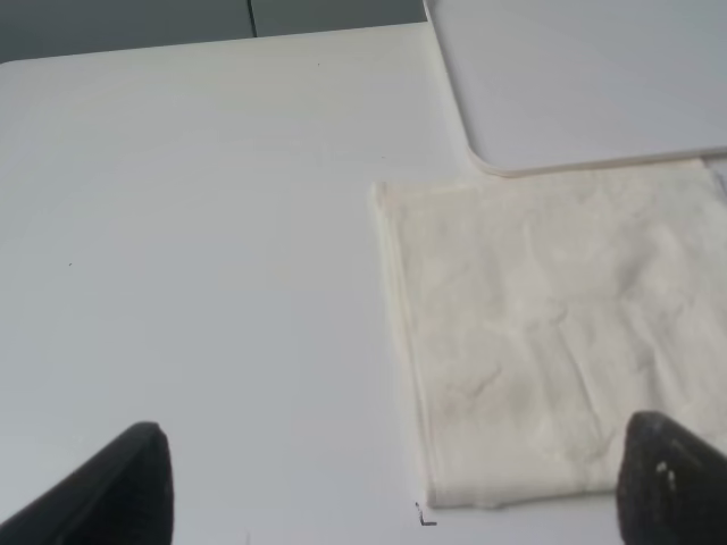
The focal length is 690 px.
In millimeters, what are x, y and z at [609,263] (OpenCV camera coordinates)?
(165, -4, 466)

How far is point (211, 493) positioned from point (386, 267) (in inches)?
7.22

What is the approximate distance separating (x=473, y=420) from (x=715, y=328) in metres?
0.17

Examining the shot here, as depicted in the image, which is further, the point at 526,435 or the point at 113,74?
the point at 113,74

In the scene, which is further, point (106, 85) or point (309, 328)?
point (106, 85)

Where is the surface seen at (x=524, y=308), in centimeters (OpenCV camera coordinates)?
(10.4, 2.5, 44.4)

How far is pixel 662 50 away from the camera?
61.8cm

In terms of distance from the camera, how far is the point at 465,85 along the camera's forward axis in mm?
594

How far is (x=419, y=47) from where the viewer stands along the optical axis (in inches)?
24.96

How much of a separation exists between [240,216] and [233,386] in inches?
5.59

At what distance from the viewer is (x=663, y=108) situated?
0.57 metres

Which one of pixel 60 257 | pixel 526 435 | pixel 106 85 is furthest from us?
pixel 106 85

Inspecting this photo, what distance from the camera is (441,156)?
0.54 meters

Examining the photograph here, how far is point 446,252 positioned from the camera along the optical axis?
0.48m

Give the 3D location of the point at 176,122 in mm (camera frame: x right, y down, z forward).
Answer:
(-154, -122, 575)

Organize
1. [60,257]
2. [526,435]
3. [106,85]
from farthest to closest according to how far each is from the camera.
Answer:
[106,85], [60,257], [526,435]

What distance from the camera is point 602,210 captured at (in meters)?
0.50

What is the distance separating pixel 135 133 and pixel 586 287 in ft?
1.22

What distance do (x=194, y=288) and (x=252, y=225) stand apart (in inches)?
2.62

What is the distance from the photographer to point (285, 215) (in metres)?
0.51

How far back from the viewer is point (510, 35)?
63.9 cm

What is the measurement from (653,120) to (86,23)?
1.775 feet

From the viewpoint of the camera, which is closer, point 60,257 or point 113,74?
point 60,257
